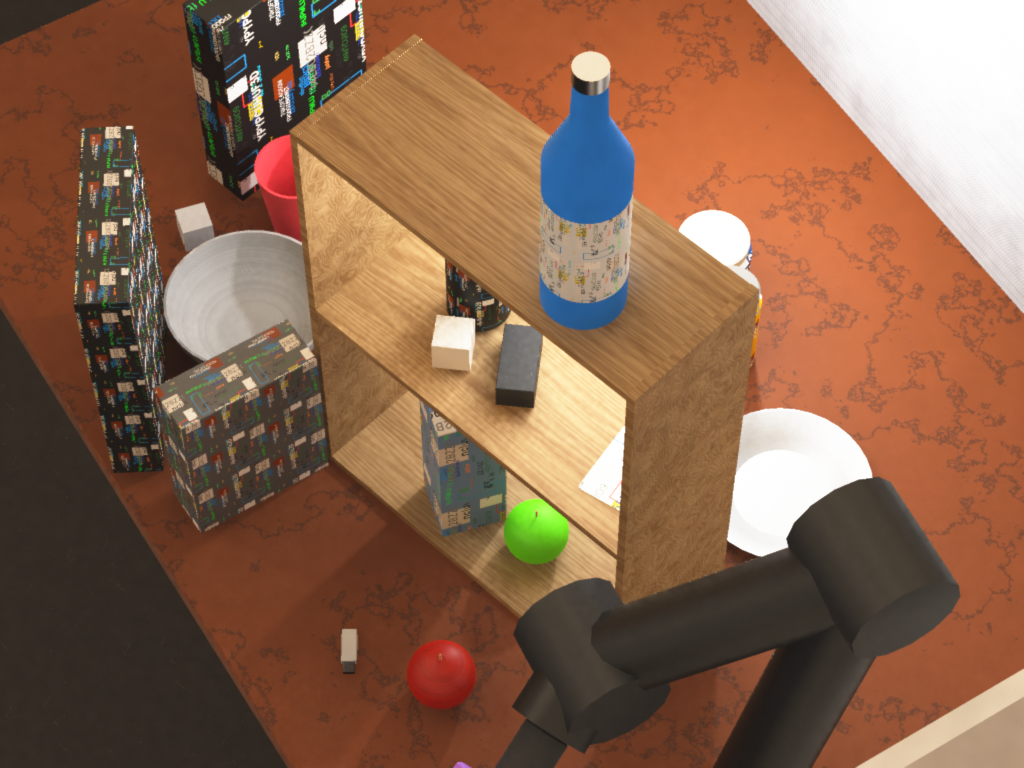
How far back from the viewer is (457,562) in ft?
9.161

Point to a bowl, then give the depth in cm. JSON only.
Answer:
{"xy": [237, 292], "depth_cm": 298.7}

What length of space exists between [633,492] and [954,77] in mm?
744

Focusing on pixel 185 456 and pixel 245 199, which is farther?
pixel 245 199

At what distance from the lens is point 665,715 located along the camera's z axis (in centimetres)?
270.3

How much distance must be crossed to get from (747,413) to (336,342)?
1.570 feet

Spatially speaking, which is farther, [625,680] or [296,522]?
[296,522]

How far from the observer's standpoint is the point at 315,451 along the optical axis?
9.289 ft

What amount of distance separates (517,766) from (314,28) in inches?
39.33

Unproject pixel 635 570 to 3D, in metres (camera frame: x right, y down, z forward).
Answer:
(0.116, 0.175, 2.519)

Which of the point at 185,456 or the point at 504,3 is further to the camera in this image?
the point at 504,3

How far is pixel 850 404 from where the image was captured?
9.548ft

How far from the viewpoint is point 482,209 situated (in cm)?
236.8

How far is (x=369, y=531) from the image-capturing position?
111.14 inches

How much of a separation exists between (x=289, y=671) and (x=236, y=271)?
1.627ft

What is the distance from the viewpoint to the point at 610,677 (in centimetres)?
226.5

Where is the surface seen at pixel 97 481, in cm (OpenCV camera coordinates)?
(-58.1, 13.7, 375.9)

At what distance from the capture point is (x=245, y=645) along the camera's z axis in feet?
9.016

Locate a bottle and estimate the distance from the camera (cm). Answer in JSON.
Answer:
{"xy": [586, 206], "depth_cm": 215.2}
